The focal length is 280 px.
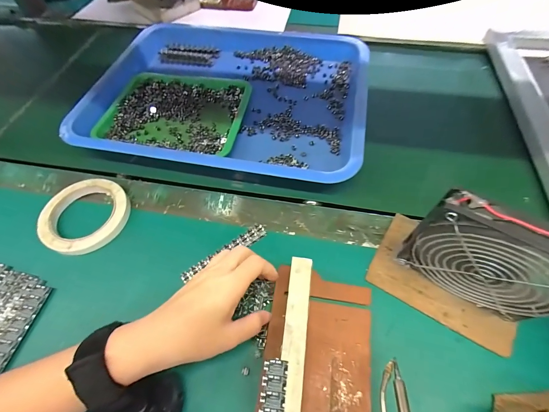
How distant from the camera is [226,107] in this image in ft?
1.478

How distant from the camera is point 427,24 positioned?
609 mm

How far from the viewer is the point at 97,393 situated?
19.0 centimetres

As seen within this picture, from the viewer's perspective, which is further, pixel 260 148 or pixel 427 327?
pixel 260 148

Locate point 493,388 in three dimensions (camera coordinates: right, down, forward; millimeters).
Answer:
(197, 164, 249)

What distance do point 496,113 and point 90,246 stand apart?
62.0 centimetres

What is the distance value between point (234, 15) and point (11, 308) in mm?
658

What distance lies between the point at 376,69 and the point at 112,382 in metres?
0.605

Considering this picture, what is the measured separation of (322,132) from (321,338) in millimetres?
289

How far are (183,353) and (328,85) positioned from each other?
457 millimetres

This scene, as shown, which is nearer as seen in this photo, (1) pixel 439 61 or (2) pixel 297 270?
(2) pixel 297 270

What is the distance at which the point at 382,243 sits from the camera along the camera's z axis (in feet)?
1.058

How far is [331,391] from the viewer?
0.247 meters

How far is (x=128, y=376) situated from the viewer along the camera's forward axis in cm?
19.3

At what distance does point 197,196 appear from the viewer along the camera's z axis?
369 mm

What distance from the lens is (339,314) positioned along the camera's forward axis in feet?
0.907

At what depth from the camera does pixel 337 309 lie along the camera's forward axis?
279mm

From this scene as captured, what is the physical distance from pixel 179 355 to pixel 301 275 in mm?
124

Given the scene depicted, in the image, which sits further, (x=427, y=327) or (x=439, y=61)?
(x=439, y=61)

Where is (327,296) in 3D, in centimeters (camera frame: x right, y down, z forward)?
(5.5, 9.5, 28.8)

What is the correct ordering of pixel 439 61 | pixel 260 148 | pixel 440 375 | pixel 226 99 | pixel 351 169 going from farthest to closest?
1. pixel 439 61
2. pixel 226 99
3. pixel 260 148
4. pixel 351 169
5. pixel 440 375

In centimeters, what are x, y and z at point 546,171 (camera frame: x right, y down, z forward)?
(35.1, -4.4, 35.5)

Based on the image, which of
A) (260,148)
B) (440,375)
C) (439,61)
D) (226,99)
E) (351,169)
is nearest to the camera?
(440,375)
